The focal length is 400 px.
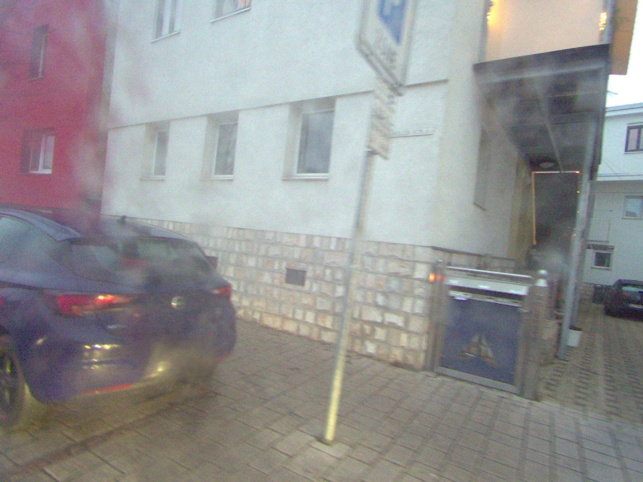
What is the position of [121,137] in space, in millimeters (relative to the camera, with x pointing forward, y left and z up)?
(8879, 4502, 2221)

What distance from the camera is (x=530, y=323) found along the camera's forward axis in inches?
172

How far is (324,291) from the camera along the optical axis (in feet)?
18.5

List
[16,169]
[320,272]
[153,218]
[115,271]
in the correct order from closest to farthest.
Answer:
[115,271] < [320,272] < [153,218] < [16,169]

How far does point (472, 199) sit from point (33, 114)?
1167cm

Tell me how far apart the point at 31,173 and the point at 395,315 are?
11594 mm

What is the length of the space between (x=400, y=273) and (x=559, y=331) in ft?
13.5

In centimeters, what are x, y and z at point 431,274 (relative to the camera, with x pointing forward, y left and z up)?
(485, -134, -39)

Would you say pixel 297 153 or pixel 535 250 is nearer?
pixel 297 153

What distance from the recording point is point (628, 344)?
9285 mm

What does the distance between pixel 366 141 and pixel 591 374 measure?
543 cm

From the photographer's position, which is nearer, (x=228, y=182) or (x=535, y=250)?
(x=228, y=182)

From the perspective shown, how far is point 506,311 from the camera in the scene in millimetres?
4516

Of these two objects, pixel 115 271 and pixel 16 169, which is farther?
pixel 16 169

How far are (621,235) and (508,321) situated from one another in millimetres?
20909

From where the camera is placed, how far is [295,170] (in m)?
6.35

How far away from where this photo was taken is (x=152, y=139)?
8.50 meters

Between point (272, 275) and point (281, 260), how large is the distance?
0.29 m

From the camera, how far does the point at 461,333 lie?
4.73 meters

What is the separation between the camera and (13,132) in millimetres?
11507

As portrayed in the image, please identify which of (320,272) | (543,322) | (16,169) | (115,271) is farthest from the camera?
(16,169)

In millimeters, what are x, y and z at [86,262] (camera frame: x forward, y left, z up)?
(2614, 1571, -141)

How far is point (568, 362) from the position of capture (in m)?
6.43
